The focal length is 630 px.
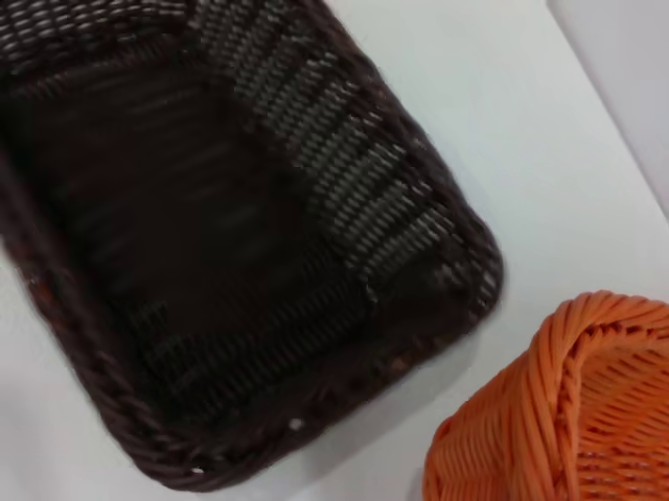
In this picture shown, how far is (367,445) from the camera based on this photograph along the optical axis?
1.132 ft

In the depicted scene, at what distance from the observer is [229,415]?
12.77 inches

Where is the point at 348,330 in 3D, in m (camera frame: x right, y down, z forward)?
(0.004, 0.046, 0.368)

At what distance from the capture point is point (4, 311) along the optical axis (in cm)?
31.5

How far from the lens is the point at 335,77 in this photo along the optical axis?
1.203 feet

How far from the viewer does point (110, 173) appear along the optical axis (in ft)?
1.19

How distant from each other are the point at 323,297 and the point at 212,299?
0.06 metres

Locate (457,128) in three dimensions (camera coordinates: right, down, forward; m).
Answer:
(0.086, -0.092, 0.473)

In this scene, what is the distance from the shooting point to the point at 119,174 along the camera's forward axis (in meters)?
0.36

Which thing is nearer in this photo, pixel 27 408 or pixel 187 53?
pixel 27 408

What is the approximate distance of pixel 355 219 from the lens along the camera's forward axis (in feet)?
1.26

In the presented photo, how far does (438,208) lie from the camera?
0.34 meters

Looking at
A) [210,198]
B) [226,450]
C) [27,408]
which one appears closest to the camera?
[226,450]

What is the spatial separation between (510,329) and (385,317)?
0.09 meters

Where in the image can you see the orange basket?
(563, 416)

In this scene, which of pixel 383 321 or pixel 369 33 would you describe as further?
pixel 369 33

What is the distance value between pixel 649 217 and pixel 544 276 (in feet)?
0.41

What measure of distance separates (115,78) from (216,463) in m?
0.27
